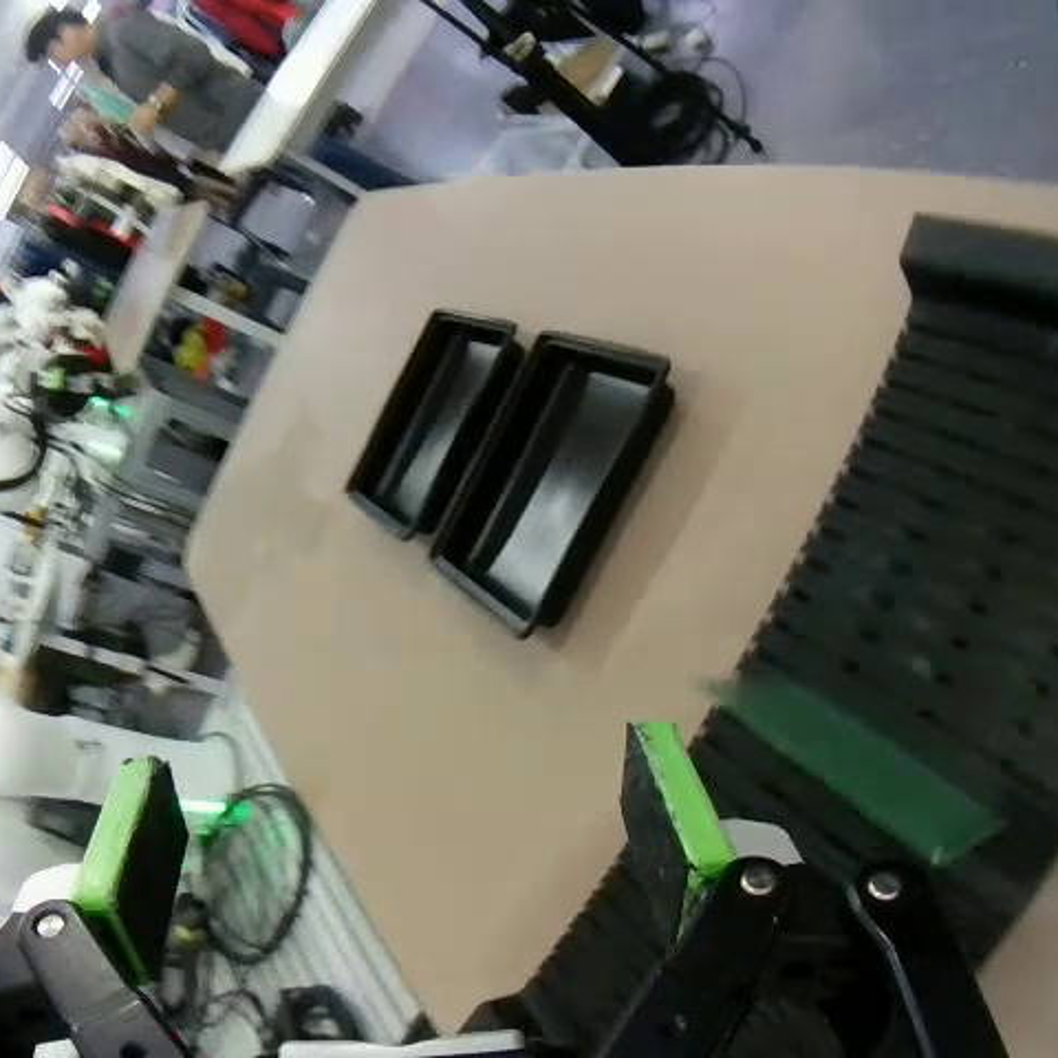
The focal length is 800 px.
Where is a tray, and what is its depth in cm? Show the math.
Pixel: (585, 413)
Edges: (486, 605), (618, 346)
Apparent span = √((618 − 486)² + (605 − 346)²) = 291 px
Physical span ≈ 19.0 cm
Depth = focal length × physical span ÷ apparent span = 800 × 19.0 ÷ 291 = 52.2 cm
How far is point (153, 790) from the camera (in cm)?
11.9
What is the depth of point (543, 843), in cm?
44.5
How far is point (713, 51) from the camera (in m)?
2.007
